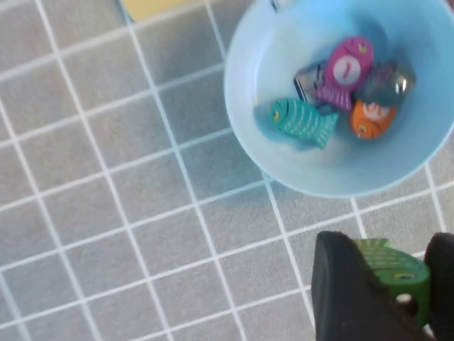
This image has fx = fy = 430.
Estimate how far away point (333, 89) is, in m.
0.241
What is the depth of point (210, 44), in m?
0.256
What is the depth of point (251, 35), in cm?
22.8
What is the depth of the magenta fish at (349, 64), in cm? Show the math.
Actual span: about 3.9 cm
Edge pixels: (332, 104), (361, 37)
Span in pixels = sqrt((361 - 332)^2 + (104 - 37)^2) = 73 px
Depth = focal length * actual span / span in pixels = 430 * 3.9 / 73 = 23.0 cm
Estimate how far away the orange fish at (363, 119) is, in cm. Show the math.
Actual span: about 2.2 cm
Edge pixels: (349, 117), (389, 124)
Span in pixels = sqrt((389 - 349)^2 + (124 - 117)^2) = 41 px
Depth = focal length * actual span / span in pixels = 430 * 2.2 / 41 = 23.1 cm
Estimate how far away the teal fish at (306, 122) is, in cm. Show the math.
Actual span: about 3.7 cm
Edge pixels: (270, 108), (331, 132)
Span in pixels = sqrt((331 - 270)^2 + (132 - 108)^2) = 66 px
Depth = focal length * actual span / span in pixels = 430 * 3.7 / 66 = 24.1 cm
